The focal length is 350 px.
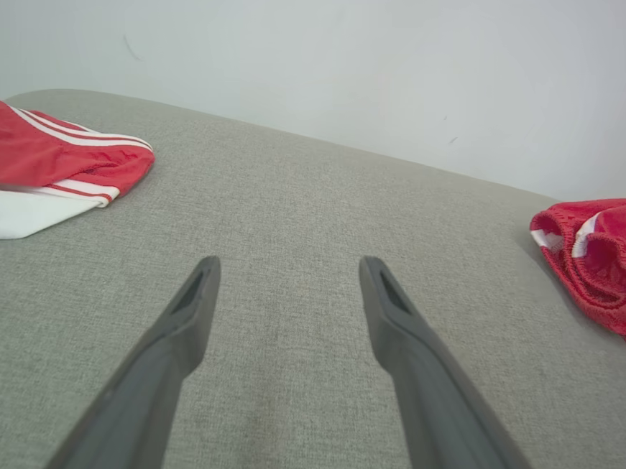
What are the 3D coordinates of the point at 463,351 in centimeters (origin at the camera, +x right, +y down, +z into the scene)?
(9.0, 7.0, 21.6)

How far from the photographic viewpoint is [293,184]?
0.306 m

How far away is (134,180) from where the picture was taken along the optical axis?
0.782 feet

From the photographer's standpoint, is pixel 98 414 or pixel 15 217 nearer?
pixel 98 414

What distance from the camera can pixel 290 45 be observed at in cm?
53.2

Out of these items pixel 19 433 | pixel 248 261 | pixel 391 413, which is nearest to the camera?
pixel 19 433

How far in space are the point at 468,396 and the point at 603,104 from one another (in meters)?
0.777

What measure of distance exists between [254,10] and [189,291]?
21.31 inches

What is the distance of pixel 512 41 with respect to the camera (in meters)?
0.552

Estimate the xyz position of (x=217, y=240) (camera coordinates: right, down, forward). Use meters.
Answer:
(-0.063, 0.004, 0.226)

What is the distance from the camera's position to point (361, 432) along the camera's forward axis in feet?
0.549

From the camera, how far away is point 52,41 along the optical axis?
0.501 meters

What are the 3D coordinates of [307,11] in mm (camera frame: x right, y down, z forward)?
(-8, -329, 506)

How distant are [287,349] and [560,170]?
2.409 feet

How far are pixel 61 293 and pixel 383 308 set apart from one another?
0.171m

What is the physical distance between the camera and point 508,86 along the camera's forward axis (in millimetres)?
595

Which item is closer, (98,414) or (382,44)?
(98,414)

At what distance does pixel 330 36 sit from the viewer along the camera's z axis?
0.529m

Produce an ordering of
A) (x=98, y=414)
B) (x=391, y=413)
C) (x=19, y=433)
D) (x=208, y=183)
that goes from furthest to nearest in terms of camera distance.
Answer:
(x=208, y=183)
(x=391, y=413)
(x=19, y=433)
(x=98, y=414)

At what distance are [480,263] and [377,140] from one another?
0.400 meters

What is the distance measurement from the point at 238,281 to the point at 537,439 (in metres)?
0.183

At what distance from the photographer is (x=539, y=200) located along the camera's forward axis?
48.0cm

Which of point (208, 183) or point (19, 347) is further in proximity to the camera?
point (208, 183)
